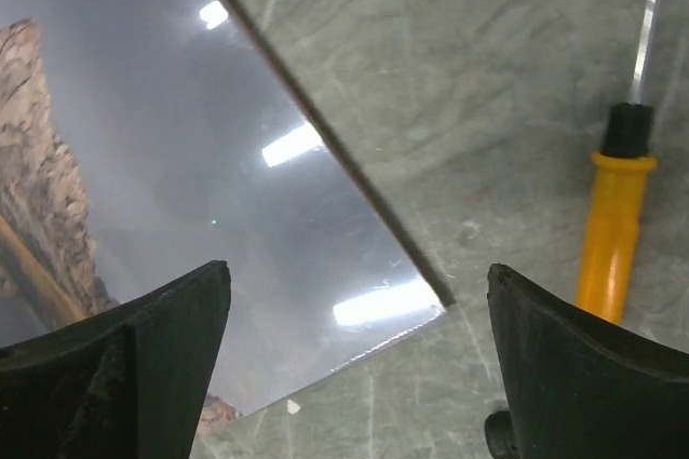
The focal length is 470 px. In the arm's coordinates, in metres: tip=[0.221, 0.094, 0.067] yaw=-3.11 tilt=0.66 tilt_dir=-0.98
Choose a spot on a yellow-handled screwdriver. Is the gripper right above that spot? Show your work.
Yellow-handled screwdriver: pixel (623, 160)
Going straight down, the gripper lands at: (414, 216)
Gap right in the image ≈ 0.074 m
Gap up in the image ≈ 0.034 m
Image right, in the arm's axes = (cos(yaw), sin(yaw)) = (cos(-3.11), sin(-3.11)) = (-1.000, -0.032)
Image up, in the arm's axes = (-sin(yaw), cos(yaw)) = (0.032, -1.000)
Move = gap right × image right + gap up × image up = 0.074 × (-1.000, -0.032) + 0.034 × (0.032, -1.000) = (-0.073, -0.036) m
Goal = tip + move = (0.221, 0.094) + (-0.073, -0.036) = (0.148, 0.058) m
Length of the move = √((-0.073)² + (-0.036)²) = 0.081 m
Lined up (within 0.02 m)? 0.081 ≥ 0.02, so no
